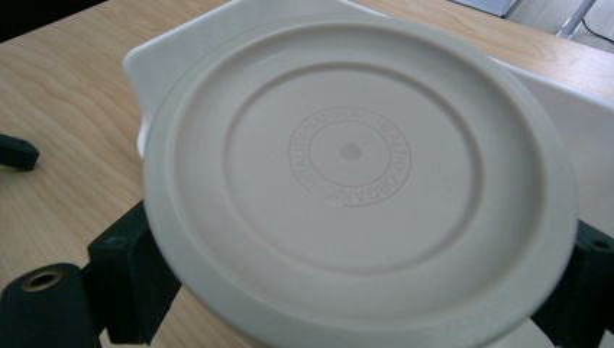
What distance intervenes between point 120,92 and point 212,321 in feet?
0.73

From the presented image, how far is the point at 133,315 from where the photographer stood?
0.07 meters

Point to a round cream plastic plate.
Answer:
(358, 180)

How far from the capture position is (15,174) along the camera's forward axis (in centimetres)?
22.8

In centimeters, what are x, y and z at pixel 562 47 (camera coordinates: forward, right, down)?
(32.8, 26.9, -13.3)

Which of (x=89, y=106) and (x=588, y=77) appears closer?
(x=89, y=106)

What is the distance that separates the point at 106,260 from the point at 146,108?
13.5 centimetres

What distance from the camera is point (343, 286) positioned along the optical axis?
61 millimetres

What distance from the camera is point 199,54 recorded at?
0.619 ft

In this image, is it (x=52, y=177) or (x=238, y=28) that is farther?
(x=52, y=177)

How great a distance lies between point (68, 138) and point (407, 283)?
28.6 centimetres

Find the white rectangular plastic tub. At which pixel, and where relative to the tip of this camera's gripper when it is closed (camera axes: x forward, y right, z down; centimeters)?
[562,93], offset (3.2, 11.0, -4.4)

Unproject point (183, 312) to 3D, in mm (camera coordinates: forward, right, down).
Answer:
(172, -68, 76)

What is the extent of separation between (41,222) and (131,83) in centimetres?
12.2

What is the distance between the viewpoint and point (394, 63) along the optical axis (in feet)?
0.29

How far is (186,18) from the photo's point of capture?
355mm

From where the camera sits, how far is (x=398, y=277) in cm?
6.2

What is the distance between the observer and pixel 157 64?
171 mm

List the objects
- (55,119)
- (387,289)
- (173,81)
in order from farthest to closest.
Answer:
(55,119)
(173,81)
(387,289)
